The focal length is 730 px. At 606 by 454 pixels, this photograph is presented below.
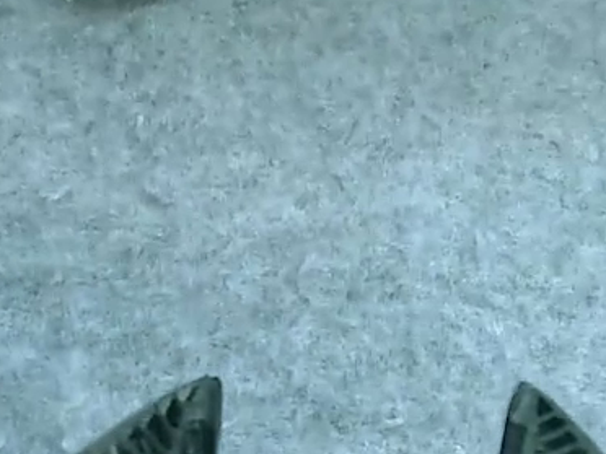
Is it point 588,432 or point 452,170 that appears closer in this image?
point 588,432

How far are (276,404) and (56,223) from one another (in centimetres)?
9.0

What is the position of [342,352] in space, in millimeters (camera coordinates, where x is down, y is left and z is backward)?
(40, -13, -231)

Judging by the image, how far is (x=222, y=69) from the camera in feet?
0.839

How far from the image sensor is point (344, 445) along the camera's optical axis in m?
0.223

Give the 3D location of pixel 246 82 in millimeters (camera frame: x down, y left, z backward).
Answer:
(-50, 19, -256)

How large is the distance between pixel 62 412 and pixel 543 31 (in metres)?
0.215

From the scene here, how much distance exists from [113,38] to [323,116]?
3.03 inches

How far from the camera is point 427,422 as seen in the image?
0.228 m

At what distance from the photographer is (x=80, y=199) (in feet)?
0.767

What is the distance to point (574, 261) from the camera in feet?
0.830

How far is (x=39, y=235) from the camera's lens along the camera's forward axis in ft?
0.749

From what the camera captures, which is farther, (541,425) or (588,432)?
(588,432)

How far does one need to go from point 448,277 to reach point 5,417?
0.476ft

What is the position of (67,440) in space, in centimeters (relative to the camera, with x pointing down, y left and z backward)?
(6.3, 6.9, -21.1)

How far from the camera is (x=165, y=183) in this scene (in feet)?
0.784

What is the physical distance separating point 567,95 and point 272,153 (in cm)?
11.1

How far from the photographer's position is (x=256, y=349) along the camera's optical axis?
0.747 feet

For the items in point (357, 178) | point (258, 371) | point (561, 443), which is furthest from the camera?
point (357, 178)

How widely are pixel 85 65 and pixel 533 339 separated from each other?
17.5 centimetres

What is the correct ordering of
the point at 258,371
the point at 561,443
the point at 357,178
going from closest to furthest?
the point at 561,443 → the point at 258,371 → the point at 357,178

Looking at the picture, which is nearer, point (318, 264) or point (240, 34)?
point (318, 264)

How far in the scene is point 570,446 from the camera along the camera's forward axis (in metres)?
0.108
